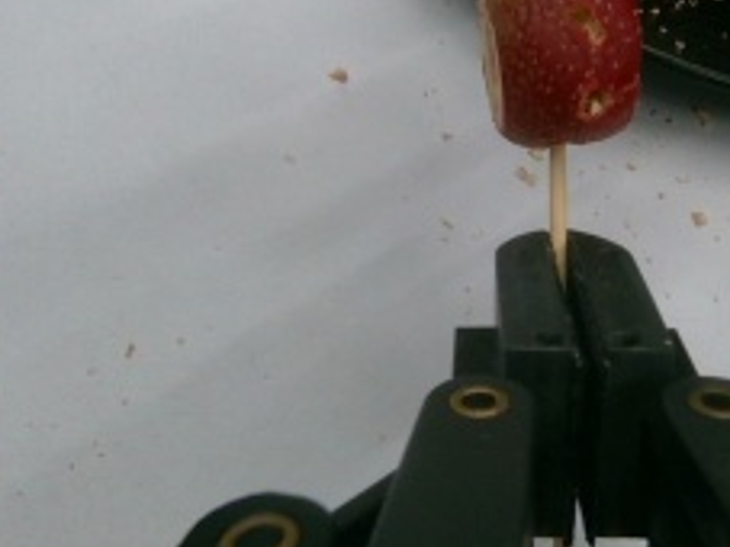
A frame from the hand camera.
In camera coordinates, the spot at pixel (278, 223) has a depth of 6.2 in.
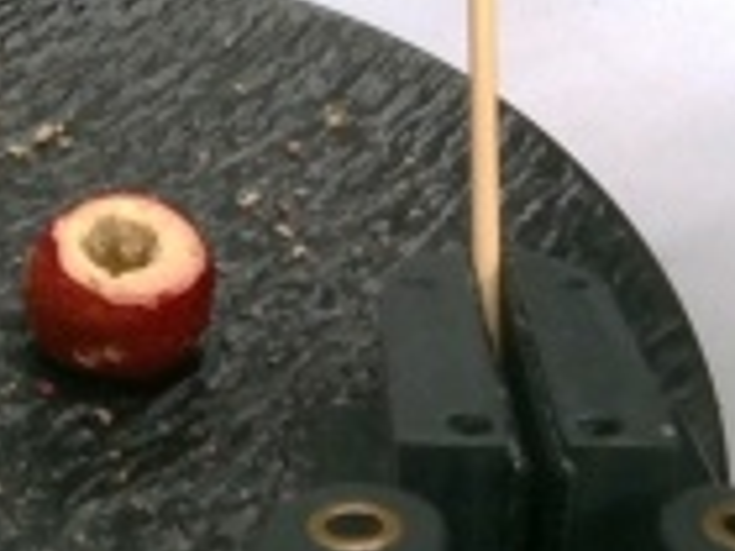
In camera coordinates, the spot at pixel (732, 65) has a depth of 13.0 in.
